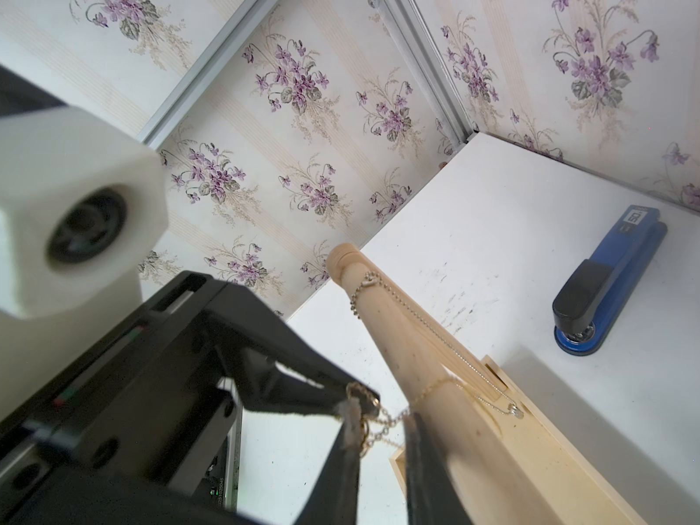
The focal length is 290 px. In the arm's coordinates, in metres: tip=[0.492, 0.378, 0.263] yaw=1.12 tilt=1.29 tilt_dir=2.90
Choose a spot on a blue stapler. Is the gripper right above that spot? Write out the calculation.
Blue stapler: pixel (599, 287)
Spot straight below the gripper: (559, 510)
Gap right in the picture ≈ 0.098 m
Gap up in the picture ≈ 0.139 m
Picture right, in the arm's axes = (cos(yaw), sin(yaw)) = (cos(1.12), sin(1.12)) = (0.436, 0.900)
Picture up, in the arm's axes = (-sin(yaw), cos(yaw)) = (-0.900, 0.436)
Move = gap right × picture right + gap up × picture up = 0.098 × (0.436, 0.900) + 0.139 × (-0.900, 0.436) = (-0.082, 0.149) m
New position = tip + move = (0.492, 0.378) + (-0.082, 0.149) = (0.410, 0.527) m
Distance to move = √((-0.082)² + 0.149²) = 0.170 m
Lined up (within 0.02 m)? 0.170 ≥ 0.02, so no
